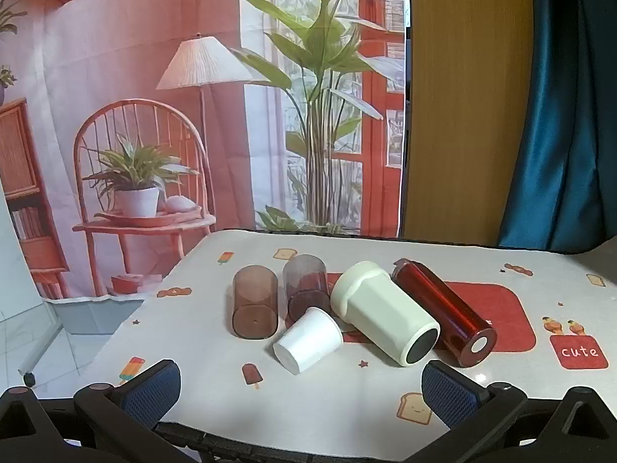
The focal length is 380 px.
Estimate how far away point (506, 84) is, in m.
0.601
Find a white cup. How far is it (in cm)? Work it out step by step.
Position in the image: (316, 334)
Edge pixels: (285, 367), (332, 318)
Span in the image = √((332 - 285)² + (367 - 318)²) = 68 px
True span ≈ 8.4 cm
Depth = focal length · true span / span in the image = 380 · 8.4 / 68 = 46.9 cm
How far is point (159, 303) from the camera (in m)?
0.592
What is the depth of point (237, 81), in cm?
80.3
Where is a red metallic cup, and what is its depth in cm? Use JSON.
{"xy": [466, 334], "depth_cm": 43.0}
